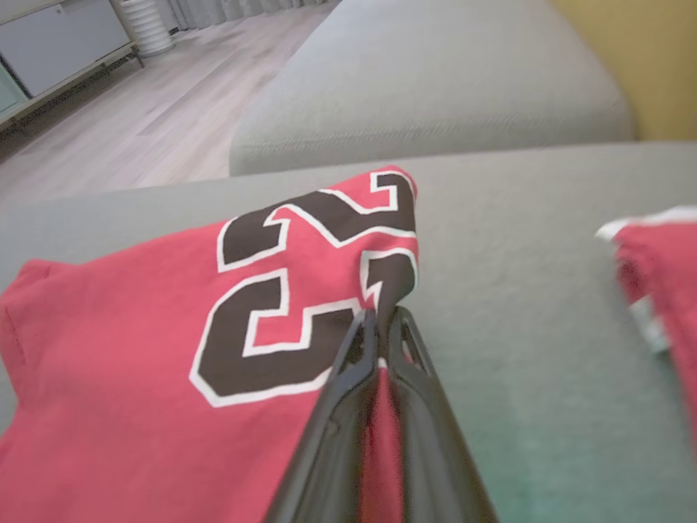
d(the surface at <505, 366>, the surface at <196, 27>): 4.04 m
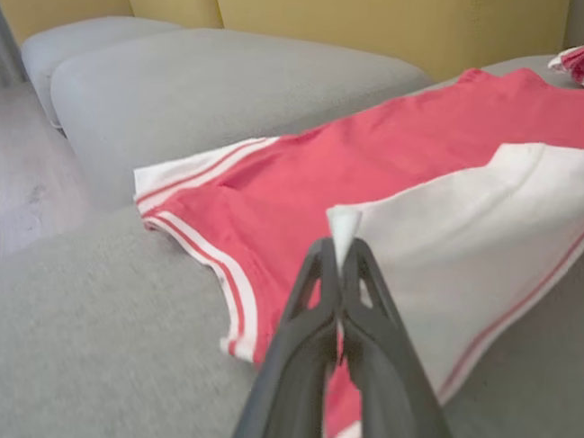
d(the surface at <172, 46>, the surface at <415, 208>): 1.12 m
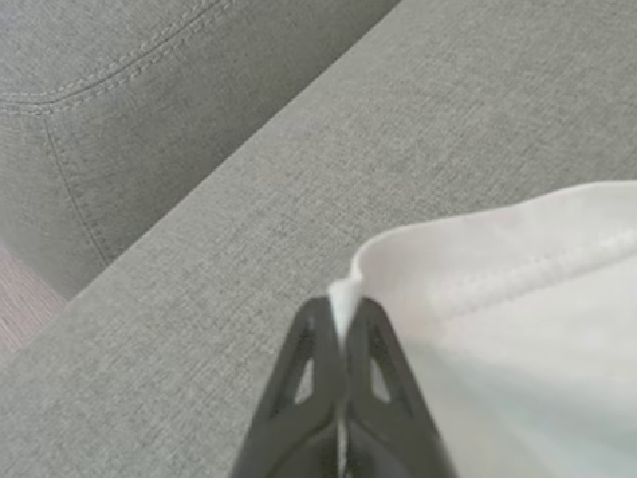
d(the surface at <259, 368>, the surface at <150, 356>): 0.04 m
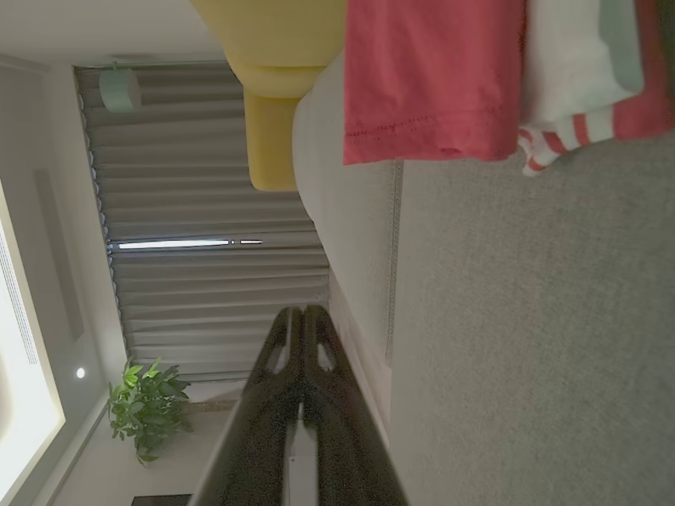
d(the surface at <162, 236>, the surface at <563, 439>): 3.81 m
